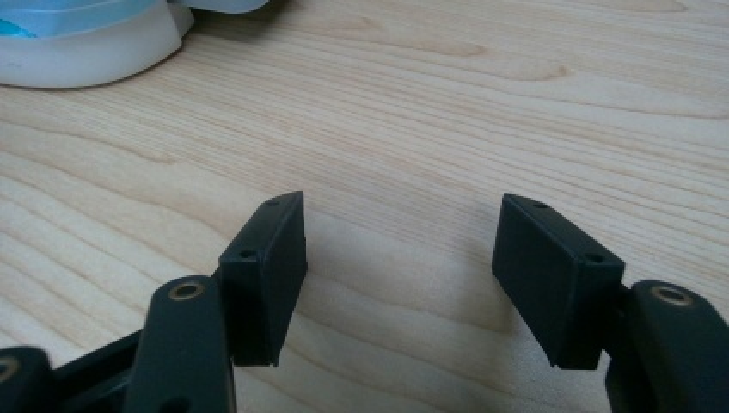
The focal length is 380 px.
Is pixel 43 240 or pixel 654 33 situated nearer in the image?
pixel 43 240

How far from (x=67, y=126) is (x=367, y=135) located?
0.356 ft

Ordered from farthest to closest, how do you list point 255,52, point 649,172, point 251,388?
point 255,52, point 649,172, point 251,388

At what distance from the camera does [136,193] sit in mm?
120

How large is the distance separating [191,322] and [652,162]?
145 millimetres

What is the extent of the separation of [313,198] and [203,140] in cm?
4.7

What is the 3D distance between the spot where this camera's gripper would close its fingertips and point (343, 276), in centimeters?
2.1

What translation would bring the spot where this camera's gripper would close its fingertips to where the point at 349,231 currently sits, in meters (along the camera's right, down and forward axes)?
(-0.013, 0.001, 0.001)

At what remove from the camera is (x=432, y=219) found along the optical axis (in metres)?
0.115

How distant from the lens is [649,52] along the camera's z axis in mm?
152

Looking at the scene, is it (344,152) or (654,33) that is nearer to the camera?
(344,152)

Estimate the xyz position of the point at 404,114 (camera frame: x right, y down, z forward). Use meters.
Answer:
(0.015, -0.033, 0.136)

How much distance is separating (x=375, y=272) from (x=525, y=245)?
1.74 inches

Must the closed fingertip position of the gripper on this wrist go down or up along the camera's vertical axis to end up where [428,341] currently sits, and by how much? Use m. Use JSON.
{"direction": "down", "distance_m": 0.029}

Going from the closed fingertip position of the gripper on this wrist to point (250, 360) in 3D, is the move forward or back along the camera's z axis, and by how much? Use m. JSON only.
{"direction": "back", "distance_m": 0.041}

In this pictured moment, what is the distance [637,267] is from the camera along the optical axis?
0.107 meters

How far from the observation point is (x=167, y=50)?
145 millimetres

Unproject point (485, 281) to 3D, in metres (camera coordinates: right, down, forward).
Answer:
(0.034, 0.021, 0.106)

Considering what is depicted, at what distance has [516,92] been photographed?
0.464 feet

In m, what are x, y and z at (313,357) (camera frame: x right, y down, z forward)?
(-0.013, 0.039, 0.096)

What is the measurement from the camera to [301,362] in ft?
0.313

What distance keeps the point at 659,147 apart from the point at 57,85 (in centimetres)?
21.6

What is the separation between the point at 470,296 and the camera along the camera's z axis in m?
0.103

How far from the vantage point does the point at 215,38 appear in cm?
15.8

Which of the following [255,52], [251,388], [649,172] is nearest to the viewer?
[251,388]

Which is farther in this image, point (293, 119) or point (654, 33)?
point (654, 33)

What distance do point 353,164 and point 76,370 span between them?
0.291 ft
